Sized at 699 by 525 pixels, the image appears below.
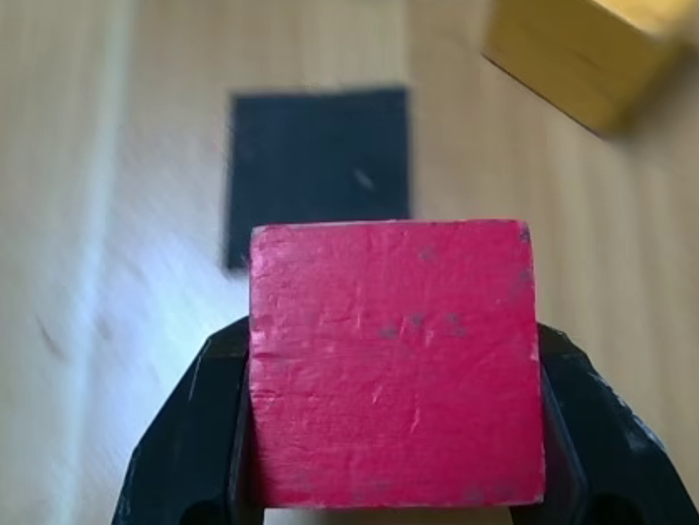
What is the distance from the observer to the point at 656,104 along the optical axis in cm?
17.9

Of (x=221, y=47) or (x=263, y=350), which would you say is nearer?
(x=263, y=350)

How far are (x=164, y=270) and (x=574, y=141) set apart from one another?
11.1cm

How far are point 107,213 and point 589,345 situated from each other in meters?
0.126

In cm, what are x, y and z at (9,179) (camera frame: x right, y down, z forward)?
(-9.4, -2.3, 17.8)

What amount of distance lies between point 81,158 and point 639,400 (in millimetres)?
156

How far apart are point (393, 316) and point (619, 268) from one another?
0.088 m

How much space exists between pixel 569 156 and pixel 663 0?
42 millimetres

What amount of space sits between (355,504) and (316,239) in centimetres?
3.9

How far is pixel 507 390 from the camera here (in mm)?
95

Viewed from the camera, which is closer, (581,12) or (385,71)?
(581,12)

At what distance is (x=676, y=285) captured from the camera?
6.33 inches

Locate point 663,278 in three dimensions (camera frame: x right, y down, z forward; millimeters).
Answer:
(75, 4, 162)

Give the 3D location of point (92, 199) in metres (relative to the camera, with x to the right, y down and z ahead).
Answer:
(-0.069, -0.017, 0.175)

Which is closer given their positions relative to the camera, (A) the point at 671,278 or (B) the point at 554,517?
(B) the point at 554,517

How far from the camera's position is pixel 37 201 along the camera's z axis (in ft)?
0.575

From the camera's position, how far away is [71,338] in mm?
161

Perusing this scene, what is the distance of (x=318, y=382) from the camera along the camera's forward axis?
95mm

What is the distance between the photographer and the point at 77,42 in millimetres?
194

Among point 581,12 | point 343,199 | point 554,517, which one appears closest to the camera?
point 554,517

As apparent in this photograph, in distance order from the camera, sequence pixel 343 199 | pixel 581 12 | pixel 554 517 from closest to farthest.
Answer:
1. pixel 554 517
2. pixel 581 12
3. pixel 343 199

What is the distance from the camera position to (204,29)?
0.194m

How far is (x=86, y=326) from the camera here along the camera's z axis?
0.532ft
